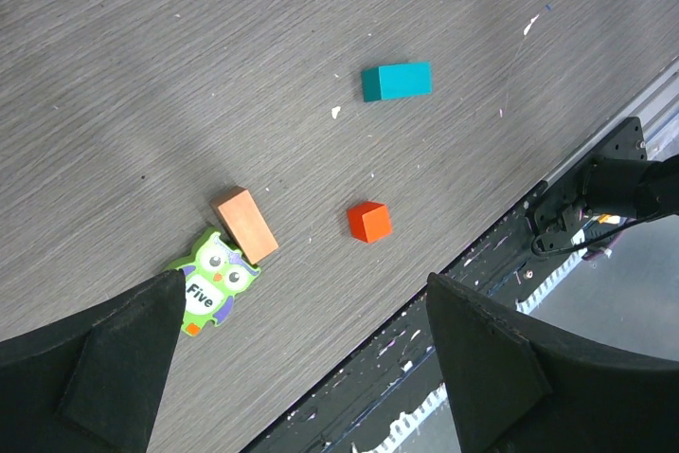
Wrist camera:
[request] Which side of the green owl would you tap to send it toward the middle of the picture, right or left?
[reply] Left.
[request] Would a right-to-left scan of this photo reach the teal block at pixel 396,81 before the green owl?
[reply] Yes.
[request] Which direction should the orange brick at pixel 244,224 be nudged, left or right, to bring it sideways toward the teal block at pixel 396,81 in the picture?
[reply] Right.
